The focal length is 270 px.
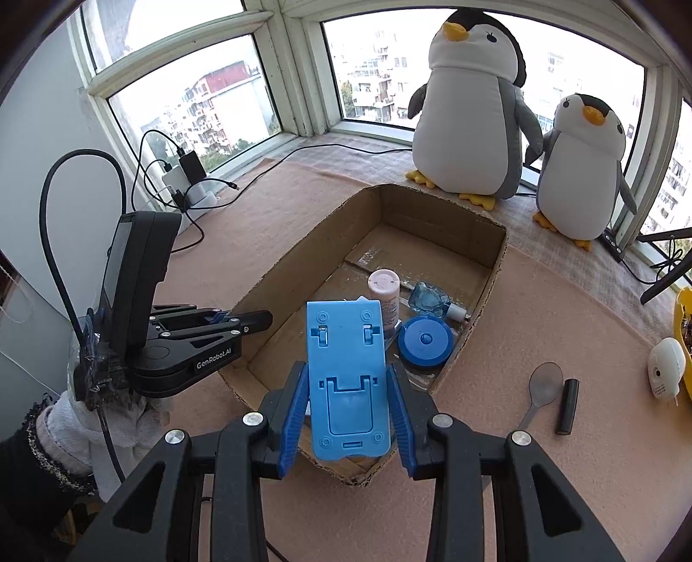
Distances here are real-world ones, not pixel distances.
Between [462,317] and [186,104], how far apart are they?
25.35 inches

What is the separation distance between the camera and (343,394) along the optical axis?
4.54 inches

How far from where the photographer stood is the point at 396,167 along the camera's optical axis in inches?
17.05

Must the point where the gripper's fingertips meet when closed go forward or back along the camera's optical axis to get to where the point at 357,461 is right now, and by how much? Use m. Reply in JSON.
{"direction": "forward", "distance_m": 0.056}

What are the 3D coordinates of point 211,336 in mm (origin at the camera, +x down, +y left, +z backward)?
(24, 90, -160)

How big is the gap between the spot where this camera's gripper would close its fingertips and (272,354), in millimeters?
145

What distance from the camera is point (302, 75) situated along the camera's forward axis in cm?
45.0

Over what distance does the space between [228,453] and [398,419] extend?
0.195ft

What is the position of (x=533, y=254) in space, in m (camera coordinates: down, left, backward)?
(-0.059, -0.236, -0.278)

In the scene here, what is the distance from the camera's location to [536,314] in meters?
0.231

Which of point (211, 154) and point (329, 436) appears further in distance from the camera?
point (211, 154)

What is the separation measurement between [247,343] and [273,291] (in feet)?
0.185

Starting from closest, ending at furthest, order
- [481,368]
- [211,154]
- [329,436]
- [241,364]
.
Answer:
[329,436] < [481,368] < [241,364] < [211,154]

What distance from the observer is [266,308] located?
0.805 ft

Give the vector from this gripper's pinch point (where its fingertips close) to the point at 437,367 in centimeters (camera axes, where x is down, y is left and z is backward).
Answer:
(2.1, -7.7, -8.9)

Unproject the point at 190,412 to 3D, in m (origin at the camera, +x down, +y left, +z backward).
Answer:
(0.120, 0.169, -0.234)

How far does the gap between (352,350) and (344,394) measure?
2.1 centimetres

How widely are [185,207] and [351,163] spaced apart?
332 millimetres

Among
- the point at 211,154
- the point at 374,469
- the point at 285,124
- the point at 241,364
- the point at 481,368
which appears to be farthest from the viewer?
the point at 285,124

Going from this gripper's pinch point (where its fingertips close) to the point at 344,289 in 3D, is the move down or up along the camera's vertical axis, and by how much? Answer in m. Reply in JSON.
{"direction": "up", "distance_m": 0.049}

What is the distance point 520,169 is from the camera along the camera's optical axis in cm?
29.2

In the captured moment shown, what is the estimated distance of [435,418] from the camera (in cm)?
7.7

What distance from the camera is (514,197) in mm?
346

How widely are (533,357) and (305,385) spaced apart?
22.2 cm

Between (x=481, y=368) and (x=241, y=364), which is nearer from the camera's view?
(x=481, y=368)

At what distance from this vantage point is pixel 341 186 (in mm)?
412

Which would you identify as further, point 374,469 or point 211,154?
point 211,154
